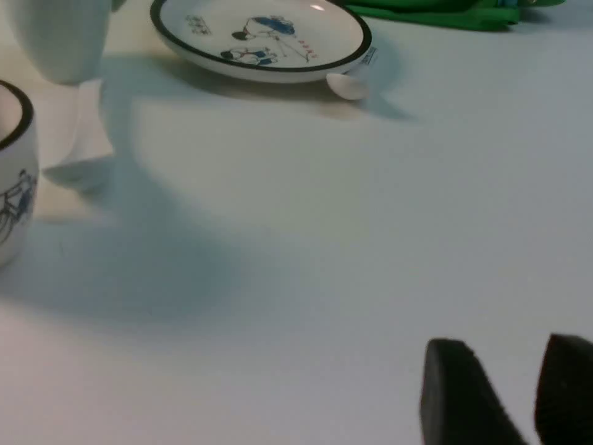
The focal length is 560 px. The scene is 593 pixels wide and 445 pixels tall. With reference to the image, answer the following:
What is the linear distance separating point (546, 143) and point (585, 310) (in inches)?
7.04

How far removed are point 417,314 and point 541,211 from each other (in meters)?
0.142

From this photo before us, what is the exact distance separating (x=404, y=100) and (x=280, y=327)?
0.267 metres

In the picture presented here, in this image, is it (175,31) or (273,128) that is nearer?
(273,128)

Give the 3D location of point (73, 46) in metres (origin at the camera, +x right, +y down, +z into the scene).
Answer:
(-0.153, -0.121, 0.391)

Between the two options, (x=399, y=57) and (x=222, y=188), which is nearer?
(x=222, y=188)

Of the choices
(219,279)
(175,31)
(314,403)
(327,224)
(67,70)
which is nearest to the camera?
(314,403)

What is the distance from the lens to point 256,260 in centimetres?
30.7

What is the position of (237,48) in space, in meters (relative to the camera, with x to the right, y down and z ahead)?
(-0.050, -0.148, 0.482)

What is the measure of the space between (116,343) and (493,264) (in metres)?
0.214

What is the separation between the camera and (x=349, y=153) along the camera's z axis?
1.307 ft

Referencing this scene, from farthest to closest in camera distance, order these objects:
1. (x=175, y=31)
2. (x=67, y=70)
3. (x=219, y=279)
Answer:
(x=175, y=31) → (x=67, y=70) → (x=219, y=279)

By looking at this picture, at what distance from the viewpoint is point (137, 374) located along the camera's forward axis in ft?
0.807

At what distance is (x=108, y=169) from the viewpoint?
33.8 cm

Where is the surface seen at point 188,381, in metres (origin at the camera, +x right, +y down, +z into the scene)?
(-0.048, 0.070, 0.247)

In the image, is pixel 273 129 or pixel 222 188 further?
pixel 273 129

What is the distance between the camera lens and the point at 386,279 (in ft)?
1.020

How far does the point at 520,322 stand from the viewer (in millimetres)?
299

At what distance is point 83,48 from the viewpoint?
0.396 m

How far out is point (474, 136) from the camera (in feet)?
1.445

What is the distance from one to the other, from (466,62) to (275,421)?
424mm

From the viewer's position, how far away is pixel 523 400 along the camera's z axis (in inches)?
10.33

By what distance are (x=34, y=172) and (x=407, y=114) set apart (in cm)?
29.1
